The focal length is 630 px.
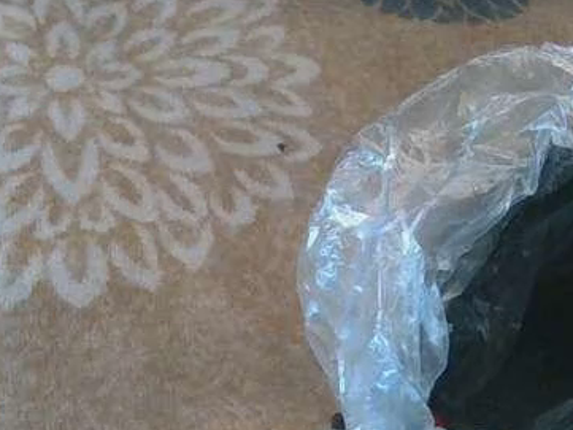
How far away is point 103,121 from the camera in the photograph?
21.96 inches

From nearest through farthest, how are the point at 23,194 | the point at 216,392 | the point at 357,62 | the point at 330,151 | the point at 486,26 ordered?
the point at 216,392 → the point at 23,194 → the point at 330,151 → the point at 357,62 → the point at 486,26

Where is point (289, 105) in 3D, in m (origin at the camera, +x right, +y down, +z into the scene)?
(0.004, -0.101, 0.600)

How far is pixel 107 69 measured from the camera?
592 millimetres

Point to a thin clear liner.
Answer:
(462, 192)

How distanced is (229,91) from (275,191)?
0.12m

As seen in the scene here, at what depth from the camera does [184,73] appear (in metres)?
0.60

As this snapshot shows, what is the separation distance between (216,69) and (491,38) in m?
0.31

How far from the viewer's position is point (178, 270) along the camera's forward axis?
0.49m

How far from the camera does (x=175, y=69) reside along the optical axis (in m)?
0.60

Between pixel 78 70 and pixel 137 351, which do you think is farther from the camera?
pixel 78 70

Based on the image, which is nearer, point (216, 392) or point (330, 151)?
point (216, 392)

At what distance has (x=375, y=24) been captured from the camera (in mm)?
683

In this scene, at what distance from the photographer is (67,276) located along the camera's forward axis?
47.1 centimetres

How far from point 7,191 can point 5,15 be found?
0.652 ft

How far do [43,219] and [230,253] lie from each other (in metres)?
0.14

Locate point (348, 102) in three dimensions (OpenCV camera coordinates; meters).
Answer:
(0.061, -0.107, 0.612)

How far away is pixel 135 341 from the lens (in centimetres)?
44.9
